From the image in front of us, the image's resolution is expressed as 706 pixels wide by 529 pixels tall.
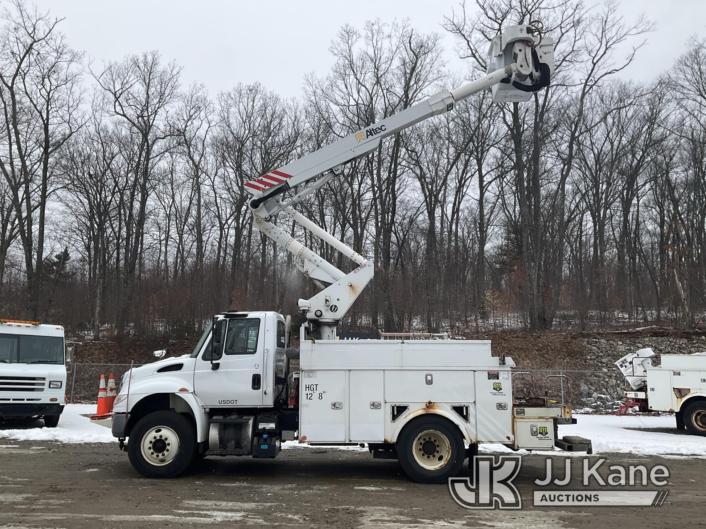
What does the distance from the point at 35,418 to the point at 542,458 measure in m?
13.8

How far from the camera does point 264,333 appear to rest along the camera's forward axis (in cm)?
932

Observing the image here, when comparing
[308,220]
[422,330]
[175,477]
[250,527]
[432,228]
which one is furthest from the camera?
[432,228]

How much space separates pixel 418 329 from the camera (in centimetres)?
2770

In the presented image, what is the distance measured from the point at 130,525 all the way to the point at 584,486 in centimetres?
655

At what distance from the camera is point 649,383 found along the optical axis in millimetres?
14671

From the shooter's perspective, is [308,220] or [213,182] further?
[213,182]

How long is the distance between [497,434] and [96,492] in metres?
6.02

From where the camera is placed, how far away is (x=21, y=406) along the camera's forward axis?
13765mm

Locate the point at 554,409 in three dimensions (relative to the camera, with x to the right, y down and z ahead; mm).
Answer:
(3186, 2294, 8851)

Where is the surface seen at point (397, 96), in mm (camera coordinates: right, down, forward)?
(2358, -9007, 29956)

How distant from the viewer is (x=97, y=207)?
35.4m

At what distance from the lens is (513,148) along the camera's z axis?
31.3 meters

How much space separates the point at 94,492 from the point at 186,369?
2.19 metres

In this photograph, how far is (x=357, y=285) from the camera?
10094 millimetres

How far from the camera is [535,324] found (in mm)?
27046

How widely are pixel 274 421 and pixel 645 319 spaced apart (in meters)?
31.9

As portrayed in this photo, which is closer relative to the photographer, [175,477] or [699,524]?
[699,524]

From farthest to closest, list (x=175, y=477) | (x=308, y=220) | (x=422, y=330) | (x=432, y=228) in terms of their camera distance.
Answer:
1. (x=432, y=228)
2. (x=422, y=330)
3. (x=308, y=220)
4. (x=175, y=477)

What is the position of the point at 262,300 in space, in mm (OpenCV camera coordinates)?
(-4751, 1896, 29265)

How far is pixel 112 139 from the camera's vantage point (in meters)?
35.3

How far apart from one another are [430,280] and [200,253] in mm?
15556

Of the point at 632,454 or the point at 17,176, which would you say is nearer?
the point at 632,454
